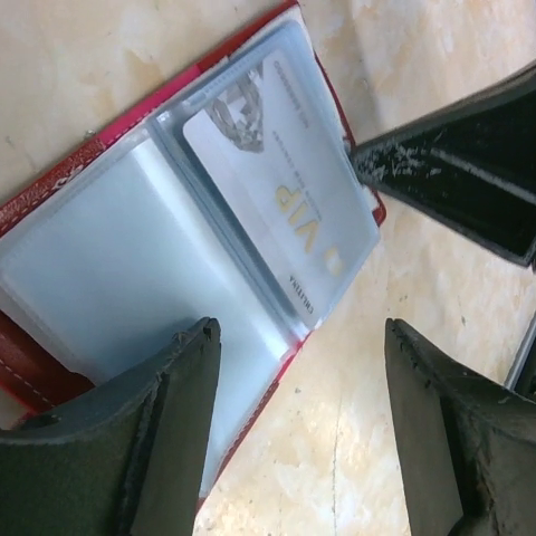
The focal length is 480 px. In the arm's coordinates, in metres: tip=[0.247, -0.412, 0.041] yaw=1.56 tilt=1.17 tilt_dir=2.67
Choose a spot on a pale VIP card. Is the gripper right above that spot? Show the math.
Pale VIP card: pixel (267, 150)
Spot straight below the gripper: (247, 328)
Gap right in the picture ≈ -0.002 m
Gap up in the picture ≈ 0.060 m
Picture right, in the arm's axes = (cos(yaw), sin(yaw)) = (cos(1.56), sin(1.56)) = (0.011, 1.000)
Picture up, in the arm's axes = (-sin(yaw), cos(yaw)) = (-1.000, 0.011)
Move = gap right × picture right + gap up × picture up = -0.002 × (0.011, 1.000) + 0.060 × (-1.000, 0.011) = (-0.060, -0.001) m
Target = tip + move = (0.247, -0.412) + (-0.060, -0.001) = (0.187, -0.413) m
Length of the move = √((-0.060)² + (-0.001)²) = 0.060 m
Lined up (within 0.02 m)? 0.060 ≥ 0.02, so no
